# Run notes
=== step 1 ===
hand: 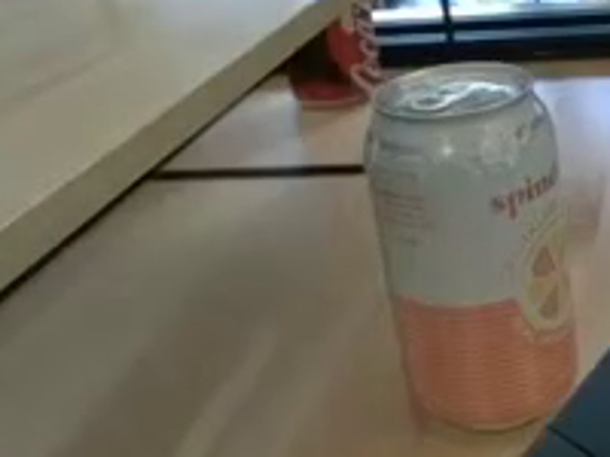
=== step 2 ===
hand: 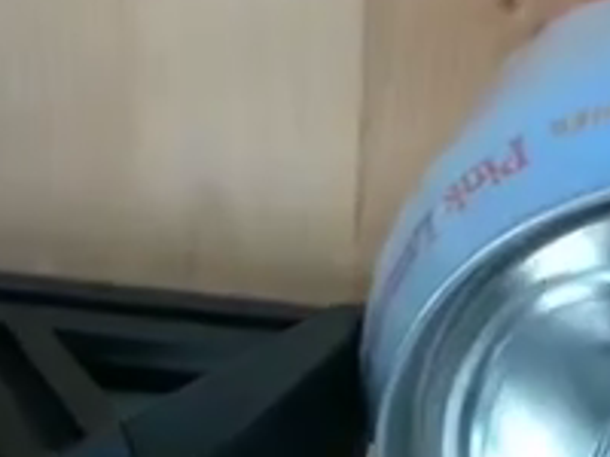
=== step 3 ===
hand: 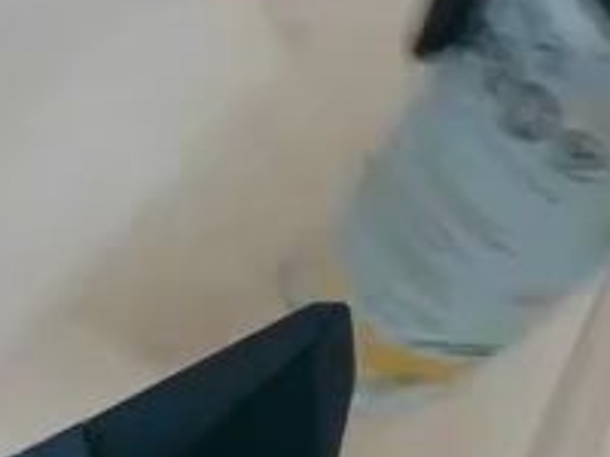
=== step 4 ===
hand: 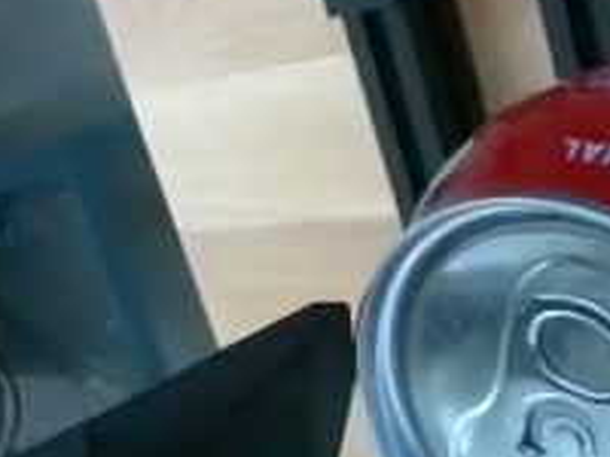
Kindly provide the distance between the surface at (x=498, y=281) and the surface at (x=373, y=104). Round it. 15 cm.
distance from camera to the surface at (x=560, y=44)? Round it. 20 cm.
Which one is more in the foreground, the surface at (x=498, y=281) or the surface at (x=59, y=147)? The surface at (x=498, y=281).
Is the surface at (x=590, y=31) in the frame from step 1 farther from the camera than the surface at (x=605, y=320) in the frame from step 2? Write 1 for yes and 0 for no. 1
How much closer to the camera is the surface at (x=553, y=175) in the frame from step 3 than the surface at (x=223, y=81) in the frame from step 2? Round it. 6 cm.
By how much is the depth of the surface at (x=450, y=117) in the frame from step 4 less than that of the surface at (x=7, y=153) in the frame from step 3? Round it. 7 cm.
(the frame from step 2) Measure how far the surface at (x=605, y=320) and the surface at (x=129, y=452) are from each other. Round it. 4 cm.
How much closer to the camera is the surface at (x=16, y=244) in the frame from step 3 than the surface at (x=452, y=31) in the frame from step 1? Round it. 49 cm.
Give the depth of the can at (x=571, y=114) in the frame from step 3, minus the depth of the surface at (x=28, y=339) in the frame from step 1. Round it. -36 cm.
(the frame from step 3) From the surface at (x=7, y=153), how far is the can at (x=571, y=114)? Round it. 20 cm.
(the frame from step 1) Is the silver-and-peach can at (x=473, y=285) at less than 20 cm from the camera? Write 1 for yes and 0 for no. 0
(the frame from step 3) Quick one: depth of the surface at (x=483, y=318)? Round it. 19 cm.
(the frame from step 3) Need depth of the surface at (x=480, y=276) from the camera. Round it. 18 cm.
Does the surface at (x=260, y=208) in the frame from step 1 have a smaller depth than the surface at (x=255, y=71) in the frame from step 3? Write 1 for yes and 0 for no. 0
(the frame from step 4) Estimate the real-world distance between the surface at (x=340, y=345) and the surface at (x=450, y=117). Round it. 14 cm.
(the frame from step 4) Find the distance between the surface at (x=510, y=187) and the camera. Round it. 9 cm.
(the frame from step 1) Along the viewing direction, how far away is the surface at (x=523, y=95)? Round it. 30 cm.
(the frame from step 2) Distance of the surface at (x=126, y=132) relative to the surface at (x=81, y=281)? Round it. 4 cm.
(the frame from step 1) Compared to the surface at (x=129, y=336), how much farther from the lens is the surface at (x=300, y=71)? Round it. 24 cm.
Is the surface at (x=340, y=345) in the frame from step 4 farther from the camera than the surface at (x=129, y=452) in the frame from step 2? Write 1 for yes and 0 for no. 1
